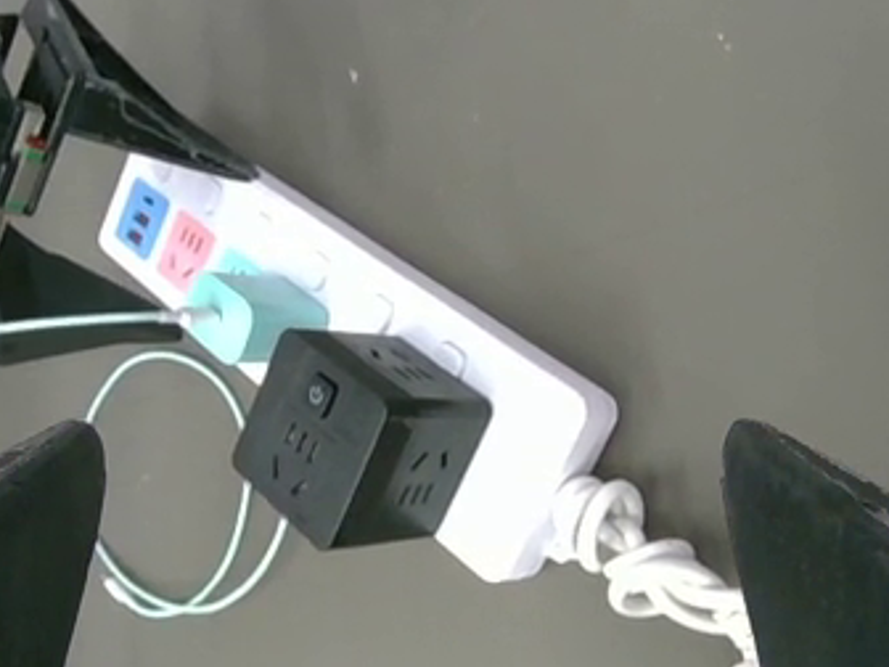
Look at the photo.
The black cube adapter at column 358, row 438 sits 34.7 cm from the camera.
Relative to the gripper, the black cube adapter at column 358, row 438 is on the left.
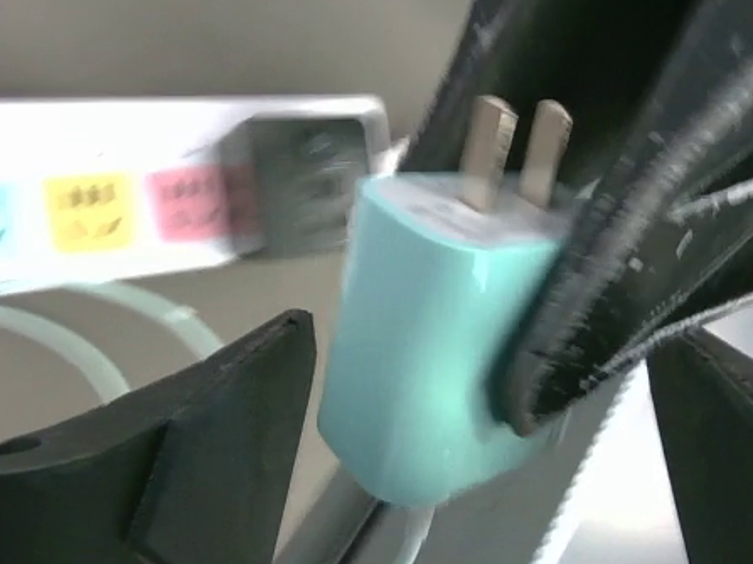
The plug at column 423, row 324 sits 8.4 cm from the camera.
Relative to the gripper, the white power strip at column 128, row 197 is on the left.
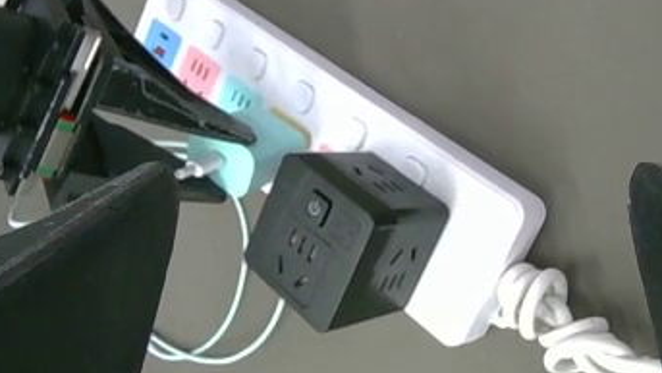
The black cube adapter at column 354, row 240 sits 31.7 cm from the camera.
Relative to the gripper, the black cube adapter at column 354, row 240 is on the left.
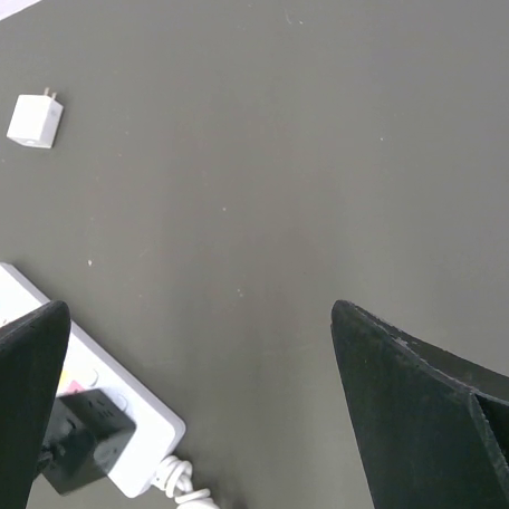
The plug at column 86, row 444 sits 35.1 cm from the camera.
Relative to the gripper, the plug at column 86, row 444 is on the left.
